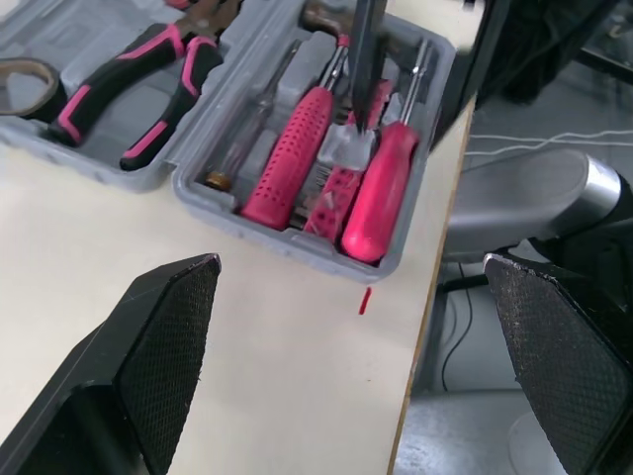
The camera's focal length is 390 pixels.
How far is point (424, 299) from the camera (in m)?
0.210
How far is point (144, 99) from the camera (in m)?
0.221
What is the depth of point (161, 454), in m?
0.067
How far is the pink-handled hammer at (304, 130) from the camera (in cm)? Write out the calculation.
Actual span ≈ 2.2 cm
Opposite edges: (288, 122), (321, 139)
Apparent span = √((321 - 288)² + (139 - 122)²) = 37 px
Depth = focal length · actual span / apparent span = 390 · 2.2 / 37 = 23.2 cm
